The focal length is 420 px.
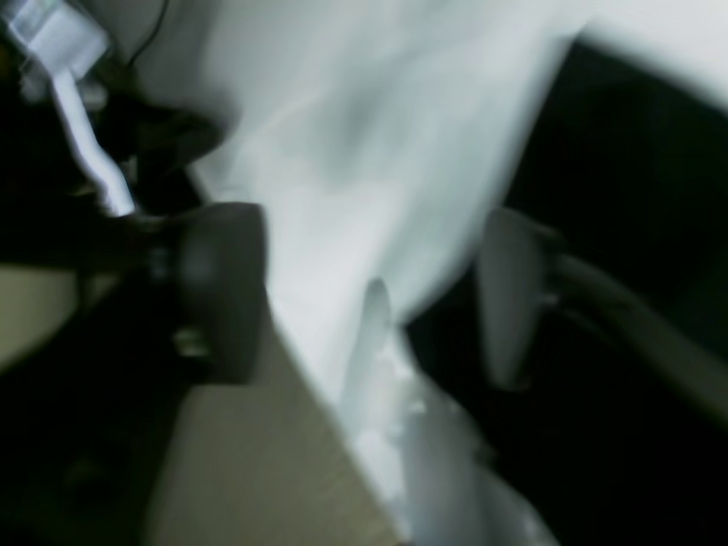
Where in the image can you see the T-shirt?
(679, 228)

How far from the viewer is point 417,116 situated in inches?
11.47

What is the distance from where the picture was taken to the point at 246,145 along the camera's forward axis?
14.46 inches

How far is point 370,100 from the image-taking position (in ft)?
1.011

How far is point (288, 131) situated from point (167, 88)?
16.9cm

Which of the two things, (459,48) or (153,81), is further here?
(153,81)

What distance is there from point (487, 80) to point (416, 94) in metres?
0.049

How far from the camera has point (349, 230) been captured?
1.042ft

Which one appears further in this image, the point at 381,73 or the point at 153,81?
the point at 153,81

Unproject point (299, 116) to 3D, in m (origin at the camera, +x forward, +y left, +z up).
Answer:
(0.341, 0.052, 0.128)

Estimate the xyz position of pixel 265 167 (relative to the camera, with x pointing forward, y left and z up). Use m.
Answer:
(0.357, 0.084, 0.090)

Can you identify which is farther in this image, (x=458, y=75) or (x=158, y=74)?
(x=158, y=74)

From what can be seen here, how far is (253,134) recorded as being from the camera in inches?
14.34

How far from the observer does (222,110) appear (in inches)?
15.01

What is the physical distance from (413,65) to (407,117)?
0.036m

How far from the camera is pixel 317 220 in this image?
332 mm

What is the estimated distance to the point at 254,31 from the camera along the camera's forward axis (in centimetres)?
36.7

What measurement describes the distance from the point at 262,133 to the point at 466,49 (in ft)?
0.590
